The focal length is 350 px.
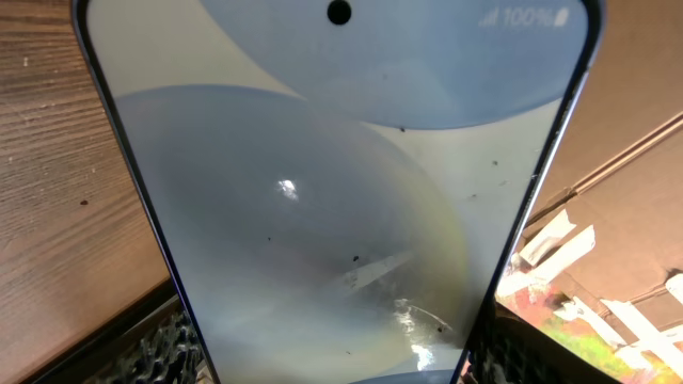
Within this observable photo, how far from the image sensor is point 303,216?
0.068 m

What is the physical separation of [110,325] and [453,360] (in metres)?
0.364

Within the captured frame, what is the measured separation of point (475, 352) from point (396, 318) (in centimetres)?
2.7

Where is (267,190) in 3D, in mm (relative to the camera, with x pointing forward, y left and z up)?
(65, 14, 0)

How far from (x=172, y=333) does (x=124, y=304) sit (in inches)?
12.17

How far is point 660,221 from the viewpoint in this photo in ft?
2.528

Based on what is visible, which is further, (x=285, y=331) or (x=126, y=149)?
(x=285, y=331)

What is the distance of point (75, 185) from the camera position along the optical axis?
0.165 m

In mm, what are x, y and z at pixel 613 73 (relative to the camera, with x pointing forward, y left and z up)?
(699, -552, 245)

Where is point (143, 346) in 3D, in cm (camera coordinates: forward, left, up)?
(6.8, 3.9, -3.0)

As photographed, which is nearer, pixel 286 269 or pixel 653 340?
pixel 286 269

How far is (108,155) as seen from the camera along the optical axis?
169 mm

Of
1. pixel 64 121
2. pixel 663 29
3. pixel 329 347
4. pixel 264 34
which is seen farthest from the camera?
pixel 663 29

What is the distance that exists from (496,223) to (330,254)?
0.034 metres

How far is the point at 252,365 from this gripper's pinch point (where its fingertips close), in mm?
29

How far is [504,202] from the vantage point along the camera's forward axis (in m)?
0.065

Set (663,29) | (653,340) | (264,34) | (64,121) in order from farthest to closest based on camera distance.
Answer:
(653,340) → (663,29) → (64,121) → (264,34)

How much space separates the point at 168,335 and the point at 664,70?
923 mm

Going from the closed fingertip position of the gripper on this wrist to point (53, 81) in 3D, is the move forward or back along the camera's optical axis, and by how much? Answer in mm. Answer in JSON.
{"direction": "forward", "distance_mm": 26}

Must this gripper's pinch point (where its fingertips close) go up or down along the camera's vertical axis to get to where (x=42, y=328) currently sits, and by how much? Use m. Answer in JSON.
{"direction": "down", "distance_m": 0.061}

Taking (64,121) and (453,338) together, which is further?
(64,121)

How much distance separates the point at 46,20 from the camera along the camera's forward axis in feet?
0.347

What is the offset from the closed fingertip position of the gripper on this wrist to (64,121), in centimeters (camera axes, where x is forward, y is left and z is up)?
(4.1, 10.9, 6.2)

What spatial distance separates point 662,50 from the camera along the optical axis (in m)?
0.652

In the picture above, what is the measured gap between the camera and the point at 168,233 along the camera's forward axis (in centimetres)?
7.0

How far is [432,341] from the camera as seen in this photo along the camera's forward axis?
0.090m
